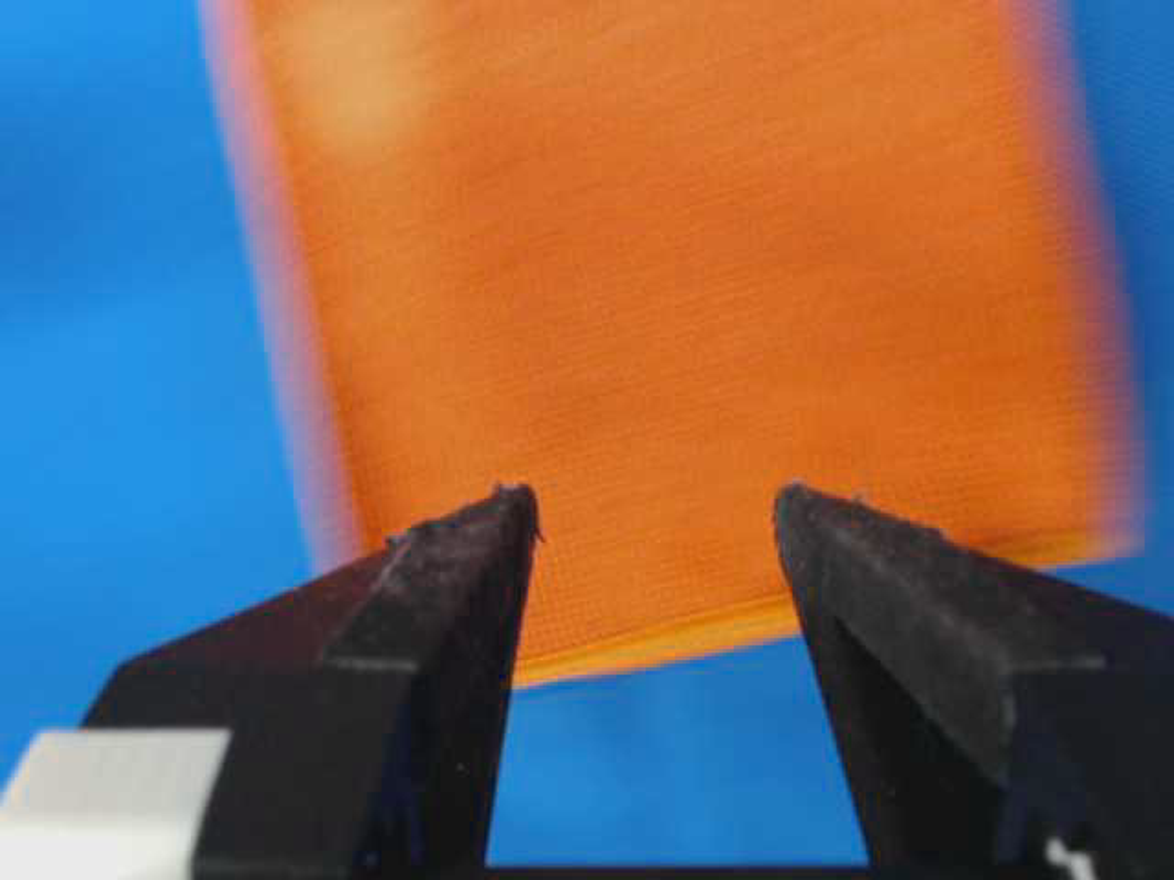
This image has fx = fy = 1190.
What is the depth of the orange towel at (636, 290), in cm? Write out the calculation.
Actual span ≈ 14.9 cm
Endpoints: (303, 359), (1085, 198)
Apparent span = √((1085 - 303)² + (359 - 198)²) = 798 px
Distance = focal length × actual span / apparent span = 1190 × 14.9 / 798 = 22.2 cm
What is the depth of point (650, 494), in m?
0.219
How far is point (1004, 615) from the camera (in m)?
0.096
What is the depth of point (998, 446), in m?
0.203
